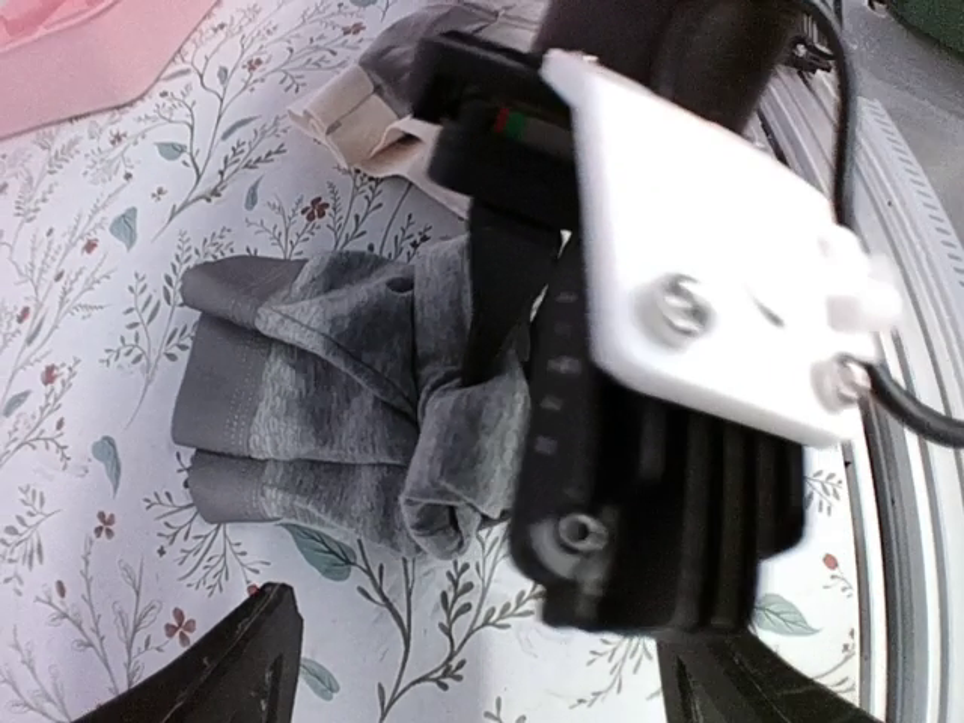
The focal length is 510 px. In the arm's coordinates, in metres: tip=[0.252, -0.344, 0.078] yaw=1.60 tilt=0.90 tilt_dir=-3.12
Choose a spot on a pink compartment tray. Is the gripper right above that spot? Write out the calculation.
Pink compartment tray: at (76, 56)
Spot straight below the gripper: (478, 603)
Gap right in the image ~ -0.265 m
Gap up in the image ~ 0.282 m
Image right, in the arm's axes = (cos(yaw), sin(yaw)) = (cos(1.60), sin(1.60)) = (-0.029, 1.000)
Image up, in the arm's axes = (-sin(yaw), cos(yaw)) = (-1.000, -0.029)
Move = gap right * image right + gap up * image up = -0.265 * (-0.029, 1.000) + 0.282 * (-1.000, -0.029) = (-0.274, -0.273) m
New position = tip + move = (0.252, -0.344) + (-0.274, -0.273) = (-0.022, -0.617) m
Distance to move = sqrt((-0.274)**2 + (-0.273)**2) = 0.387 m
Lined up (within 0.02 m)? 0.387 >= 0.02, so no
